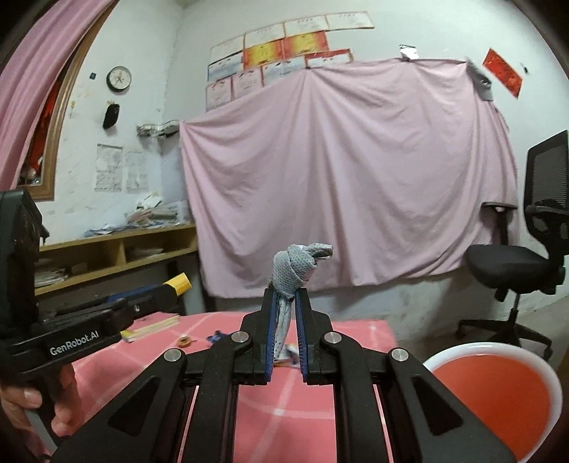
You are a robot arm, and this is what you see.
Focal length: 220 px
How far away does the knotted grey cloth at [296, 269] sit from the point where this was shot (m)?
0.112 m.
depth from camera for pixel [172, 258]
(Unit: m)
1.029 m.
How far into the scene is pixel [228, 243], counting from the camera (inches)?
45.1 in.
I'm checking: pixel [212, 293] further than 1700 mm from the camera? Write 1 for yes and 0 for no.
0
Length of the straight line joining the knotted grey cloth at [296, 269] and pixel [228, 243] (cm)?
107.5 cm.
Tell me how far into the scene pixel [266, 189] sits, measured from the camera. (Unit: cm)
108.7 cm.
